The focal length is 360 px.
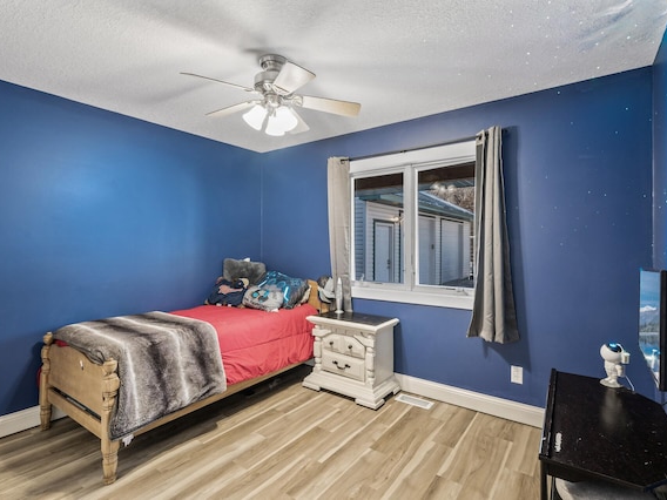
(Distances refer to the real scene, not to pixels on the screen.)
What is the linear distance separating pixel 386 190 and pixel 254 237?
5.72ft

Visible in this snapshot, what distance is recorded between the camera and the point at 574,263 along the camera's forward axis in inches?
96.4

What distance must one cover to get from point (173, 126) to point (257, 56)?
1.69 m

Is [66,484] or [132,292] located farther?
[132,292]

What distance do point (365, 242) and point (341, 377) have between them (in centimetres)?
141

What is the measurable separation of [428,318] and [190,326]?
193 centimetres

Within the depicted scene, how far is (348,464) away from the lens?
219 centimetres

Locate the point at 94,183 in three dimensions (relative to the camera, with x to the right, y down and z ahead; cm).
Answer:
(-197, -55, 303)

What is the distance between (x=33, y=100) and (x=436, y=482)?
12.3ft

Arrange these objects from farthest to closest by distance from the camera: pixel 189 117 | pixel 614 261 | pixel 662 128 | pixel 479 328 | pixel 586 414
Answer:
pixel 189 117 > pixel 479 328 > pixel 614 261 > pixel 662 128 > pixel 586 414

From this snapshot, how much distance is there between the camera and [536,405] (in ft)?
8.51

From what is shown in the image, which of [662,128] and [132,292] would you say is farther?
[132,292]

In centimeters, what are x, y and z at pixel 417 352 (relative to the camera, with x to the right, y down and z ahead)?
(75, 92, 319)

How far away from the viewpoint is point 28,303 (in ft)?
8.81

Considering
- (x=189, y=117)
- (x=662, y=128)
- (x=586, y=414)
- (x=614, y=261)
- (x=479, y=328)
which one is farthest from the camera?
(x=189, y=117)

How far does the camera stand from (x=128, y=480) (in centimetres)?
207

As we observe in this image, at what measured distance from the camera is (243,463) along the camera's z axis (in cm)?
221

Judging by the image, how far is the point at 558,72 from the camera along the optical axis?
2315mm

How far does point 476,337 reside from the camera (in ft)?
9.35

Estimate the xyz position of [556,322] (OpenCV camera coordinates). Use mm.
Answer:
(1593, 515, 2519)

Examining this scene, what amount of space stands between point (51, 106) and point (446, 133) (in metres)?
3.13

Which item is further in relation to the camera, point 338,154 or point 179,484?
point 338,154

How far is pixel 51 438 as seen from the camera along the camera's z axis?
2.53m
